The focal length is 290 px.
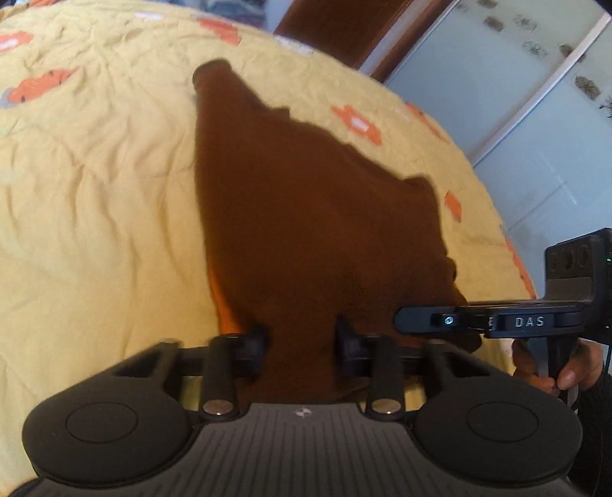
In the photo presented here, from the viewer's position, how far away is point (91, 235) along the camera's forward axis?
5.11 inches

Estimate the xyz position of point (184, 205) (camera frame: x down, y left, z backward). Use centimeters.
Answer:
(-3.1, 7.8, -17.6)

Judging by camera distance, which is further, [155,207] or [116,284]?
[155,207]

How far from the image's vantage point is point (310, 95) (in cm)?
38.4

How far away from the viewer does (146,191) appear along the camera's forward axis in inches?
6.48

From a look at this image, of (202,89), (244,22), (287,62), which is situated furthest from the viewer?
(244,22)

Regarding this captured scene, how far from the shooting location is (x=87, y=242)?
126 millimetres

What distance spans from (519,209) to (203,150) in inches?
38.08

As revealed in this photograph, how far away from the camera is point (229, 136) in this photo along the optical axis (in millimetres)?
193

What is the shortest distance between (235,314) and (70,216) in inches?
4.62

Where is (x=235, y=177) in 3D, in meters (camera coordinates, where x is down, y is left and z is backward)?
(-0.051, 0.046, -0.185)

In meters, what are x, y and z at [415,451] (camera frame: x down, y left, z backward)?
(0.040, -0.023, -0.044)

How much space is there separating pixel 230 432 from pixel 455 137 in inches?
49.09

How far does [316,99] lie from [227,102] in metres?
0.217

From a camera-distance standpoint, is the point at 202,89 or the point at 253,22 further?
the point at 253,22

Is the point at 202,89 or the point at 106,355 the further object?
the point at 202,89

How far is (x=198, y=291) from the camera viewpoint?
0.500 feet

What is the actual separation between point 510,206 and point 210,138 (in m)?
0.969

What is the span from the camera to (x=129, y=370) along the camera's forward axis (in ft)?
0.231

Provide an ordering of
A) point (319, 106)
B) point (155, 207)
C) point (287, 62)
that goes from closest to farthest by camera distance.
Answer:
point (155, 207) → point (319, 106) → point (287, 62)

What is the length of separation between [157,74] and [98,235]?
213 millimetres

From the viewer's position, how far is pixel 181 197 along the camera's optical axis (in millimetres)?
178

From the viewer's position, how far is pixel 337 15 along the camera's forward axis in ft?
5.845
